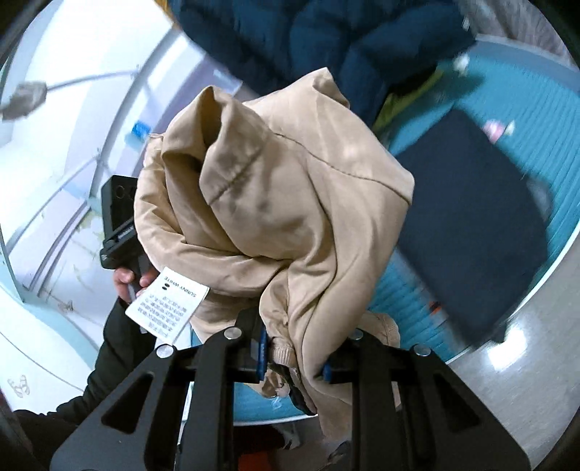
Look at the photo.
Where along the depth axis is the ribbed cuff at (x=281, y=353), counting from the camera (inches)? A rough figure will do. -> 3 inches.
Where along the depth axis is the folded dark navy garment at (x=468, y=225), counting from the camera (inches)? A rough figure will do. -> 9 inches.
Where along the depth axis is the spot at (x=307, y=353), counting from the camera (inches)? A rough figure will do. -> 3 inches.
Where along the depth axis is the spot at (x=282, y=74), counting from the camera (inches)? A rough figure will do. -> 13 inches.
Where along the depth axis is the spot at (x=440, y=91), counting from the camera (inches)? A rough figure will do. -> 18 inches.
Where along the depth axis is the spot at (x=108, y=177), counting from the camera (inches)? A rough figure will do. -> 42 inches.
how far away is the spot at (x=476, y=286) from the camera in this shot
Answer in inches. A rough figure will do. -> 8 inches.
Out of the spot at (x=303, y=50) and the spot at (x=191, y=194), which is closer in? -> The spot at (x=191, y=194).
